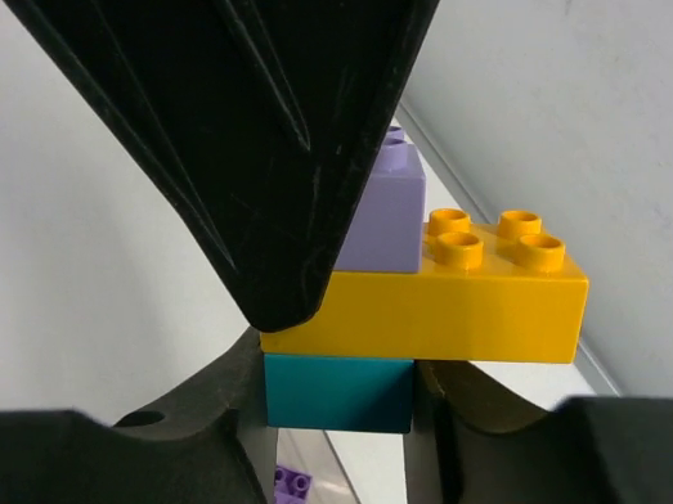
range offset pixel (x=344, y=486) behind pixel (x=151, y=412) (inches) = 11.1
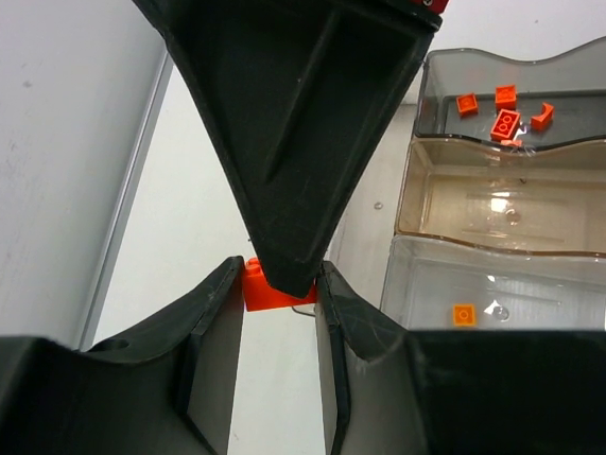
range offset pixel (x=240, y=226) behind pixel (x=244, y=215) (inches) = 13.2
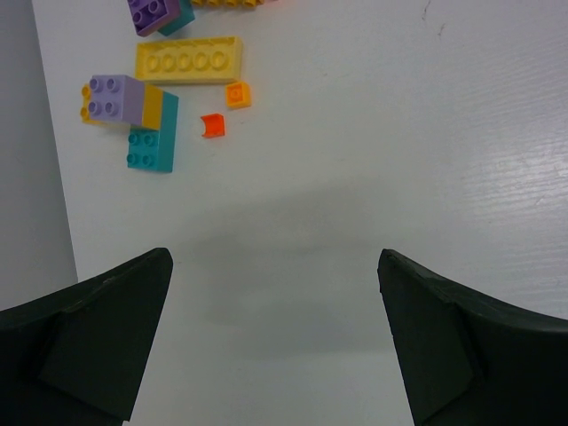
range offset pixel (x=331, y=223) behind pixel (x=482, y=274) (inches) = 1.3
